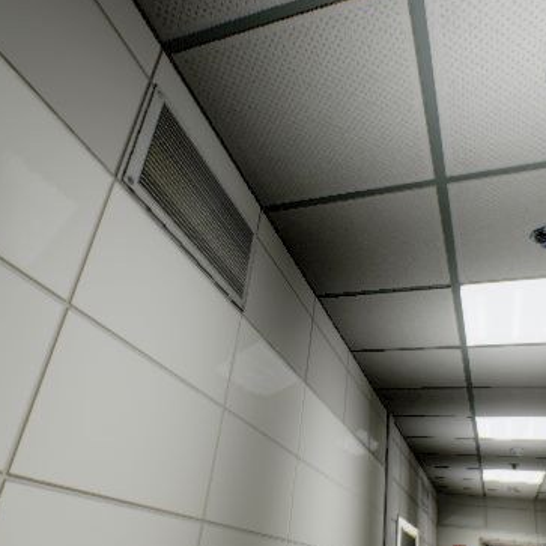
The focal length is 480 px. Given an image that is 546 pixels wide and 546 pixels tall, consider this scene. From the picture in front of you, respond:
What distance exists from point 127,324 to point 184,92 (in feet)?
3.62

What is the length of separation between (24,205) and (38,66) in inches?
16.6

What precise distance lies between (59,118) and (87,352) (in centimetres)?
72

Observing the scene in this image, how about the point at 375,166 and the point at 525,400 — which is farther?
the point at 525,400

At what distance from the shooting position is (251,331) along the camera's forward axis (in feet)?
8.46

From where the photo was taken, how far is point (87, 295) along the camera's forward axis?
1550 millimetres

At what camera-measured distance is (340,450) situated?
3.84m

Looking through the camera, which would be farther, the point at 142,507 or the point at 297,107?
the point at 297,107

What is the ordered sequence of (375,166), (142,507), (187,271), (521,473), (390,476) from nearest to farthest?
(142,507) < (187,271) < (375,166) < (390,476) < (521,473)

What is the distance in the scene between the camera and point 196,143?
2.23 meters

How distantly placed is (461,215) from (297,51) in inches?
49.4

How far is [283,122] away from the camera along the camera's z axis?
7.56 ft

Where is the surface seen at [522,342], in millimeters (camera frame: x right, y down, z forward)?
(2012, 568, 3740)

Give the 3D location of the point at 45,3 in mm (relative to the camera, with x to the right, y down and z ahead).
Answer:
(-668, -784, 1566)

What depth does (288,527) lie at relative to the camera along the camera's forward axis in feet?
8.97

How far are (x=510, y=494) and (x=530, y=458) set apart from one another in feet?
11.1

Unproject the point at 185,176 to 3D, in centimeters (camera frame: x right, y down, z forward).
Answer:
(-36, -39, 212)

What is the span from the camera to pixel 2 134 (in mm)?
1358

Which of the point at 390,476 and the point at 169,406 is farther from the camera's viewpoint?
the point at 390,476

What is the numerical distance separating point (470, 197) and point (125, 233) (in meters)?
1.74

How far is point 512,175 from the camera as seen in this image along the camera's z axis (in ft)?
7.71

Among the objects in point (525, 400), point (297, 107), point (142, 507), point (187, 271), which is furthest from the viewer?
point (525, 400)

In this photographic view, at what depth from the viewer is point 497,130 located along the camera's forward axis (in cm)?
216
